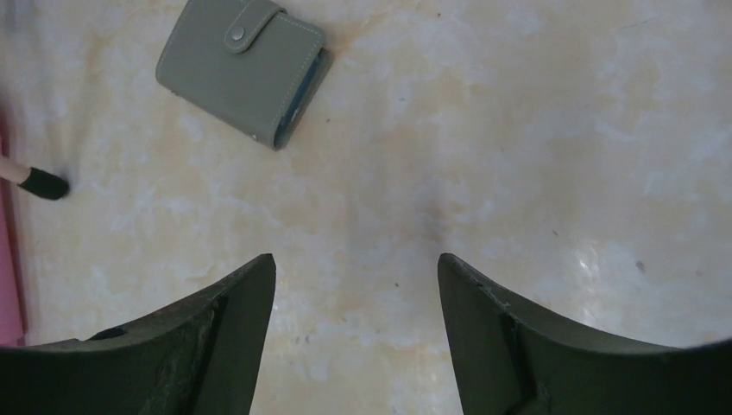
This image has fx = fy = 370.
1. Given the gripper's current pointing direction, how far ahead of the fingertips is the card holder at 245,60?
0.145 m
2. Measure the sideways offset of the card holder at 245,60 from the jaws.
left by 0.073 m
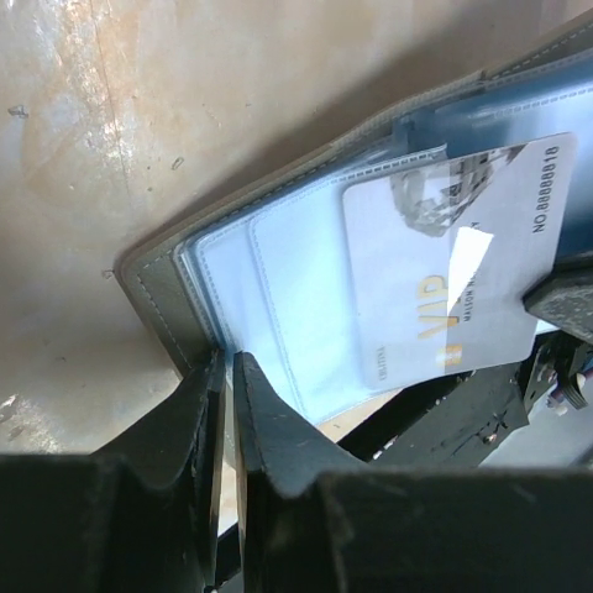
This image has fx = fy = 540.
3. Given the gripper's current pointing direction, how far ahead of the fingertips is the white VIP card at 452,222?
0.021 m
4. Measure the sideways offset of the white VIP card at 452,222 from the jaws.
right by 0.058 m
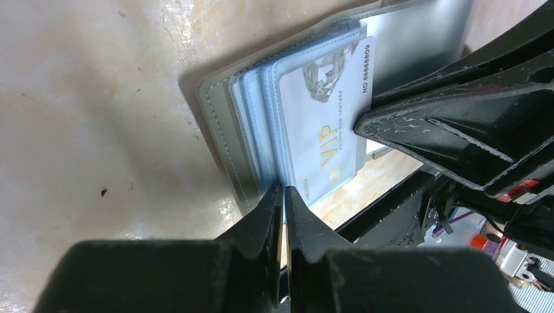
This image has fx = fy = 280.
5. Given the gripper's current pointing direction, how far ahead of the fingertips is the white VIP credit card at 326,88?
0.026 m
6. Measure the sideways offset of the white VIP credit card at 326,88 from the jaws.
right by 0.021 m
